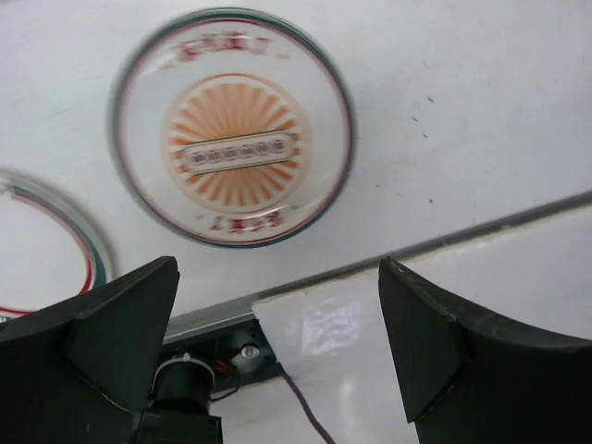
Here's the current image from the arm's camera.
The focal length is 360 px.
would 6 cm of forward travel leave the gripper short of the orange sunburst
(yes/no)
Yes.
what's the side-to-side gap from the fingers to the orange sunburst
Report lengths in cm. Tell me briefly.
Best guess: 4.2 cm to the left.
